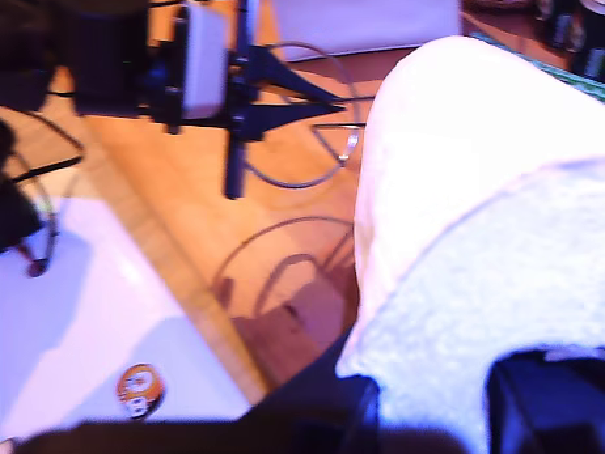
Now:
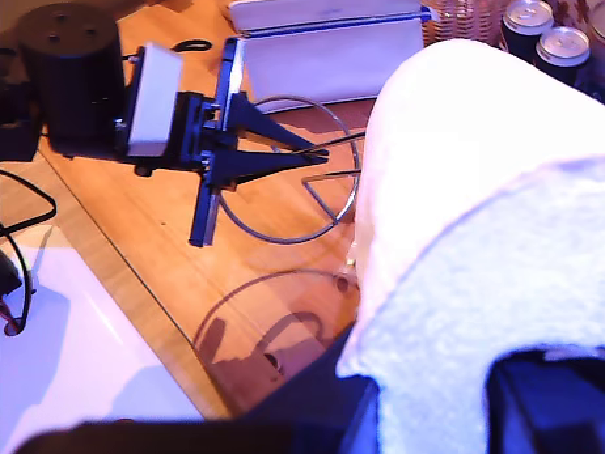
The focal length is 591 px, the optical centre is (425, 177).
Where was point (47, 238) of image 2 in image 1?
[74, 183]
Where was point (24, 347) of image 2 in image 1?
[44, 288]
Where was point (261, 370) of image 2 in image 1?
[280, 323]
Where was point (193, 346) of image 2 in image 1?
[216, 295]
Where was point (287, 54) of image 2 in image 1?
out of view
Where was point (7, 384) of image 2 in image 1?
[30, 325]
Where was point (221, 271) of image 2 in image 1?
[242, 218]
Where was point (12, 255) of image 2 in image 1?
[36, 197]
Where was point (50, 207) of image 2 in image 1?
[77, 153]
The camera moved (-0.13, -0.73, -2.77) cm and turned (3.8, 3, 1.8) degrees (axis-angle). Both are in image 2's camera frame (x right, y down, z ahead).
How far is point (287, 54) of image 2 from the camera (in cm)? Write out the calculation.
Same point in image 1: out of view, so can't triangulate
Depth by eye ≈ 72.2 cm
